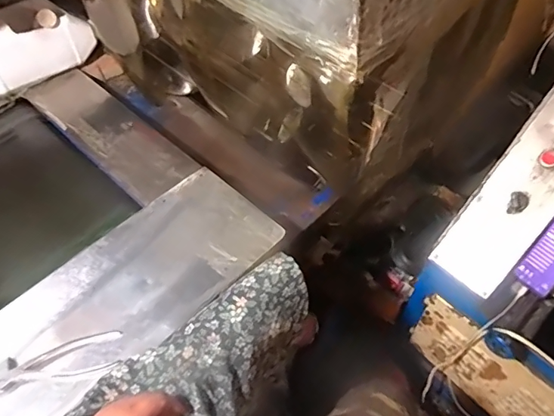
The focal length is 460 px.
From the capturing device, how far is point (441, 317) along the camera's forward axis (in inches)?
37.73

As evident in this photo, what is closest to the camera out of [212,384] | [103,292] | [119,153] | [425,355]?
[212,384]

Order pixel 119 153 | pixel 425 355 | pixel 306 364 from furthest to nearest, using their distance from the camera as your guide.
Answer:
1. pixel 306 364
2. pixel 425 355
3. pixel 119 153

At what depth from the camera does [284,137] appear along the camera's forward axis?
93.4 cm

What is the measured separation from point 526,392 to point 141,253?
78.4 cm

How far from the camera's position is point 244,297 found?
67.4 cm

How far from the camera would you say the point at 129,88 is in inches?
44.85

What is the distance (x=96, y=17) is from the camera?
1.08m

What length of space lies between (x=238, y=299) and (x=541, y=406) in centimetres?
66.3

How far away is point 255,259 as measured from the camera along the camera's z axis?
760 millimetres

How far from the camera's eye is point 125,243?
783mm

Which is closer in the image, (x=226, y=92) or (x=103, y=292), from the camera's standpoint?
(x=103, y=292)

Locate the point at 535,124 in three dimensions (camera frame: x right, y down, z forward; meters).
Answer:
(0.456, -0.147, 0.789)

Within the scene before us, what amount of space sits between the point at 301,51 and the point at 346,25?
0.12m

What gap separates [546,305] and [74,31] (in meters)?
1.14

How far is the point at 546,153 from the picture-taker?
2.559ft

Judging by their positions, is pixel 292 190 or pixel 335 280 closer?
pixel 292 190

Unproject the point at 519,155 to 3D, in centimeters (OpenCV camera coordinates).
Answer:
(43.3, -9.4, 80.0)

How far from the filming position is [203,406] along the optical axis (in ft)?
1.99

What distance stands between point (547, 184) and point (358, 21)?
0.49 metres

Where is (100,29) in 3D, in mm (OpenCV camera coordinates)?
(-406, -414, 1089)

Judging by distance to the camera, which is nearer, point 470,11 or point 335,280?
point 470,11

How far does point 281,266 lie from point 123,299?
251mm
